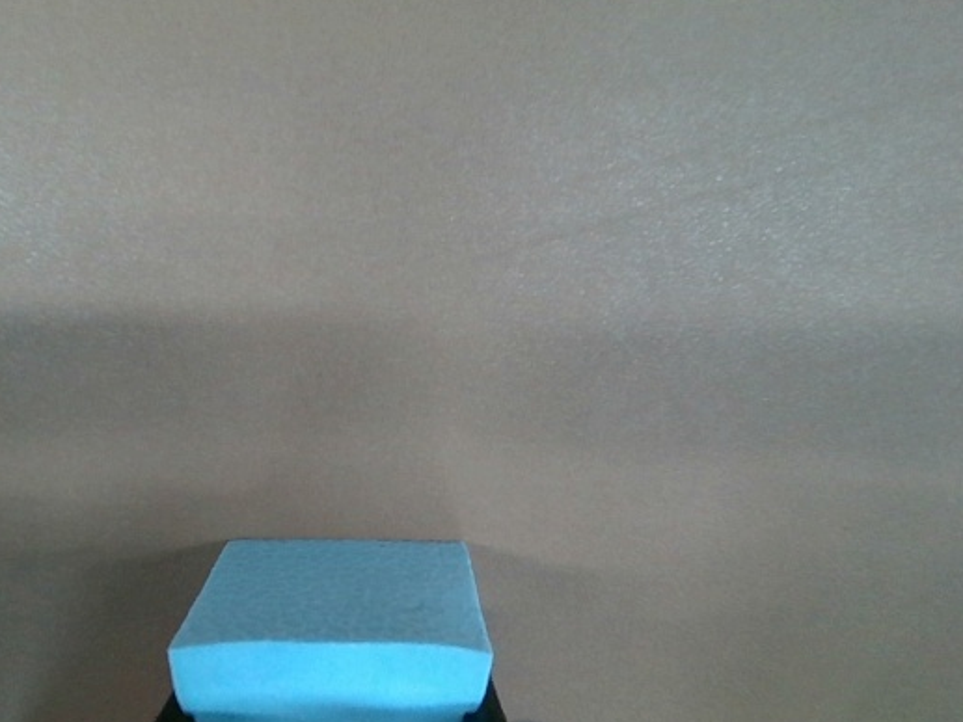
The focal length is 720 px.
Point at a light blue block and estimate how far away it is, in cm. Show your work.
Position in the image: (330, 661)
Edges: (181, 704), (477, 704)
Size in pixels = 477 - 181 = 296 px
Real size ≈ 5.3 cm
Depth = focal length * real size / size in pixels = 720 * 5.3 / 296 = 12.9 cm
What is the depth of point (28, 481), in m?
0.180
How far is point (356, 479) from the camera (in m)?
0.178
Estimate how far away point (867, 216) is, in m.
0.166
